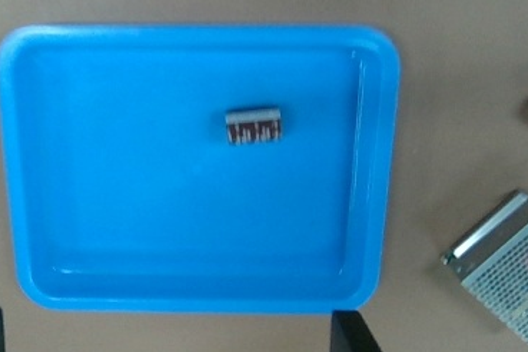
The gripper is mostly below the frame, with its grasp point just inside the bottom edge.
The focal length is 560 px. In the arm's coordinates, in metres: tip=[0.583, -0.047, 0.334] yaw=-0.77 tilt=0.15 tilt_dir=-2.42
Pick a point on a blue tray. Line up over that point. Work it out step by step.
Blue tray: pixel (142, 212)
Going straight down, the gripper lands at: (194, 110)
Gap right in the picture ≈ -0.052 m
Gap up in the picture ≈ -0.098 m
Picture right, in the arm's axes = (cos(yaw), sin(yaw)) = (cos(-0.77), sin(-0.77)) = (0.718, -0.696)
Picture up, in the arm's axes = (-sin(yaw), cos(yaw)) = (0.696, 0.718)
Move = gap right × picture right + gap up × picture up = -0.052 × (0.718, -0.696) + (-0.098) × (0.696, 0.718) = (-0.106, -0.034) m
Goal = tip + move = (0.583, -0.047) + (-0.106, -0.034) = (0.477, -0.081) m
Distance to move = √((-0.106)² + (-0.034)²) = 0.111 m
Lined up already (within 0.02 m)? 0.111 ≥ 0.02, so no
